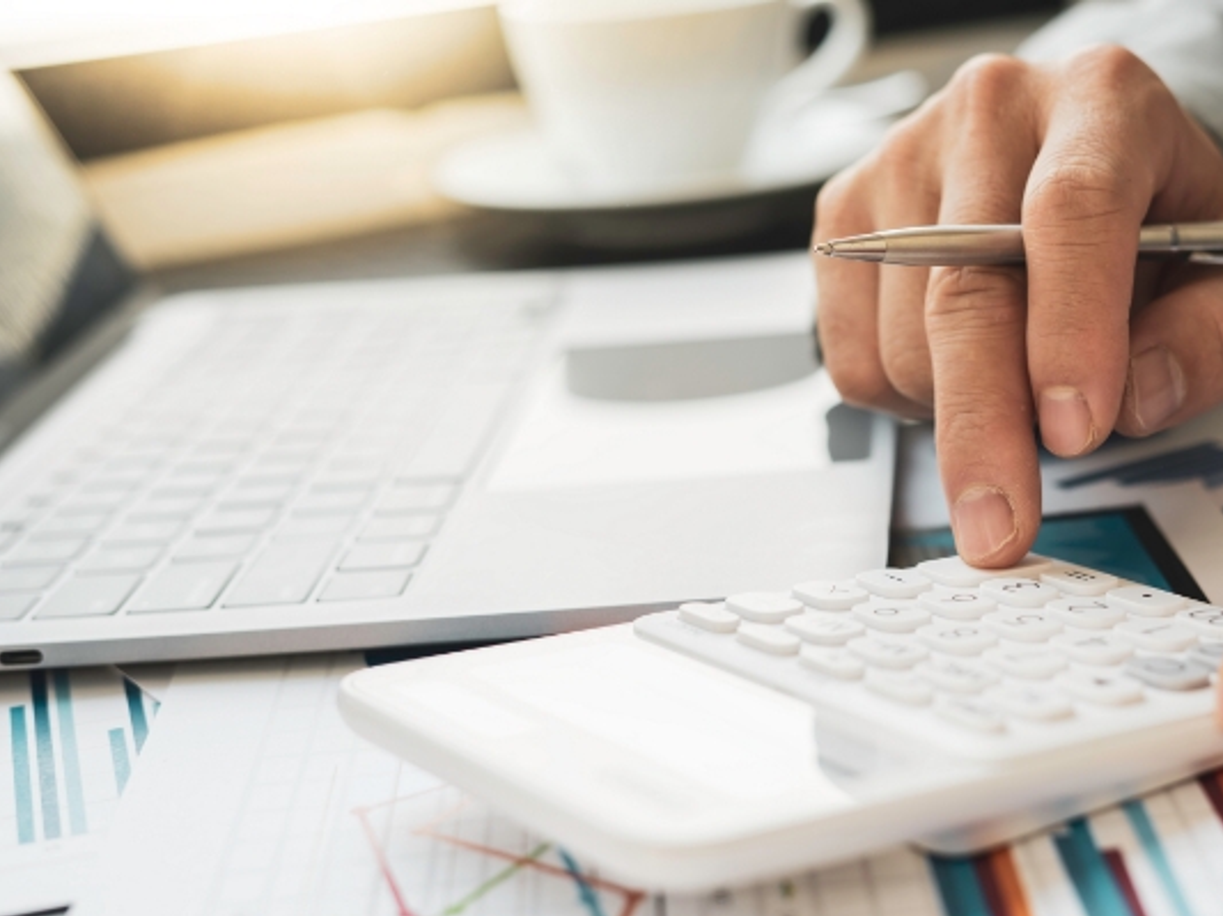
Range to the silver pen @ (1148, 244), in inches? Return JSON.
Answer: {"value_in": 16.2}
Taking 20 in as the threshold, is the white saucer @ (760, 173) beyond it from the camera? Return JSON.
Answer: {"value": true}
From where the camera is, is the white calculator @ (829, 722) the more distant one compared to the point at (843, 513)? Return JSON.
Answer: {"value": false}
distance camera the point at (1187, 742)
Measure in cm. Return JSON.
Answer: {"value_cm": 31.0}
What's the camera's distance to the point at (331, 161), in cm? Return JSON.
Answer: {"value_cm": 72.4}
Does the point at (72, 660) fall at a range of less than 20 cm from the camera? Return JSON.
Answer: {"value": false}
